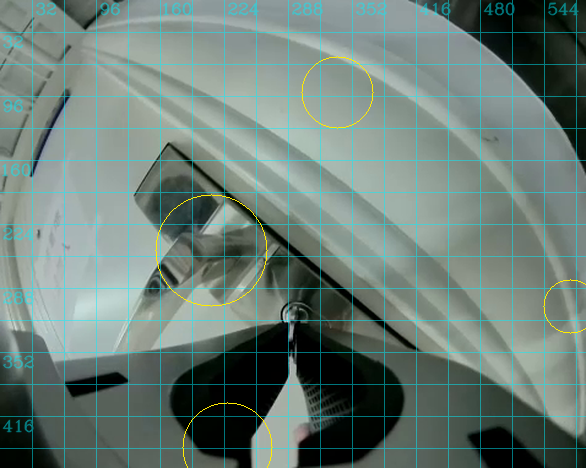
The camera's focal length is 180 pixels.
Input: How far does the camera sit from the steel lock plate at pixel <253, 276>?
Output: Maybe 12.8 centimetres.
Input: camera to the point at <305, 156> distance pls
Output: The point at <305, 156> sits about 10.1 centimetres away.
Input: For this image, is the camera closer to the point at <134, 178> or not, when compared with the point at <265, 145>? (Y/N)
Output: N.
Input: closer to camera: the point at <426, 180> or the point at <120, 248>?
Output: the point at <426, 180>
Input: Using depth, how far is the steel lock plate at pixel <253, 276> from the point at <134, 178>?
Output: Close to 17.3 centimetres.
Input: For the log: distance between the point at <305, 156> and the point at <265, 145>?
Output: Looks like 2.7 centimetres.
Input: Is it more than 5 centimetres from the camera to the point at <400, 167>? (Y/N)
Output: Y.
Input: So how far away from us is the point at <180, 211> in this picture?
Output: The camera is 14.2 centimetres from the point at <180, 211>.
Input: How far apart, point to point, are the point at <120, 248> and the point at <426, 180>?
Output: approx 27.3 centimetres
